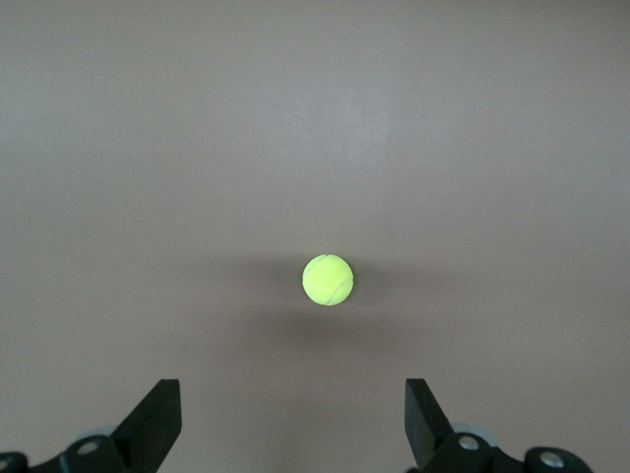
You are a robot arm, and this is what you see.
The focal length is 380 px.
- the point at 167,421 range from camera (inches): 5
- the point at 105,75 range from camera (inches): 20
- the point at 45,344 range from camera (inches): 22
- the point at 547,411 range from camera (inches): 21
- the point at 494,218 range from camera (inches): 20
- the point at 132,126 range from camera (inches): 20
